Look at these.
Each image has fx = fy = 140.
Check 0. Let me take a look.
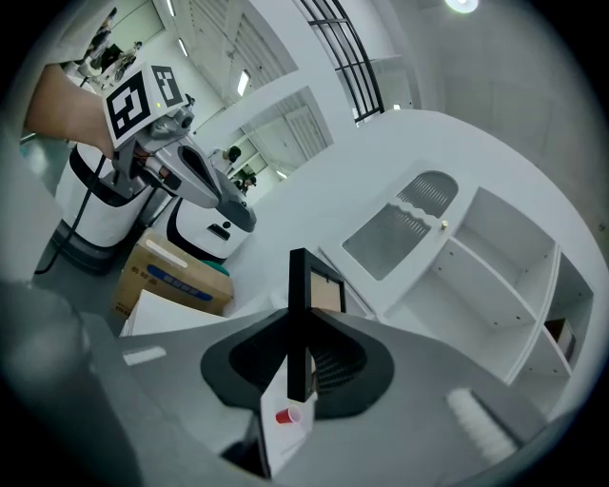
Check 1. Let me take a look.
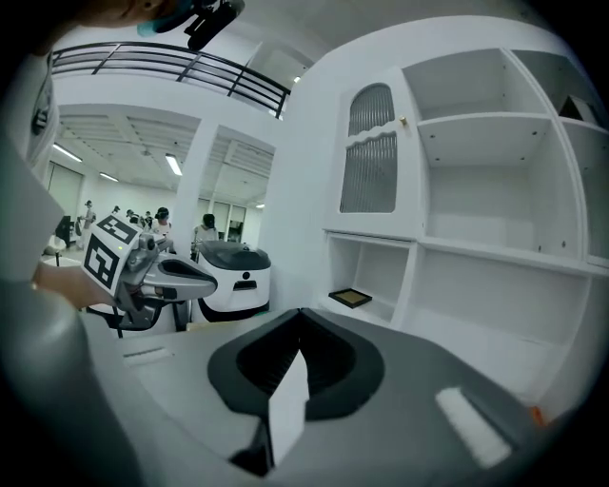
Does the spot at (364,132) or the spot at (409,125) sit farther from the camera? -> the spot at (364,132)
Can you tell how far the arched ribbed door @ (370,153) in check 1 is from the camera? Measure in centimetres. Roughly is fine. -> 38 cm
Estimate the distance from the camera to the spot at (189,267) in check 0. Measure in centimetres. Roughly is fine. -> 66 cm
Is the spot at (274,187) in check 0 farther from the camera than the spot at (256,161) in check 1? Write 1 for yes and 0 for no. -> 0
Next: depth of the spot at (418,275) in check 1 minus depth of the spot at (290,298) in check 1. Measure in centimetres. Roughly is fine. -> -69 cm
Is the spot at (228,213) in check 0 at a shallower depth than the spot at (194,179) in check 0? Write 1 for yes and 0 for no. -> 0
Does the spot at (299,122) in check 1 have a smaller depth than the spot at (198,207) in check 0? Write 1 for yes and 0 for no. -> 0
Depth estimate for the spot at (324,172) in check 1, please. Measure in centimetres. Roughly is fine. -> 89 cm
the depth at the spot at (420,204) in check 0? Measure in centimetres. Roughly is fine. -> 42 cm
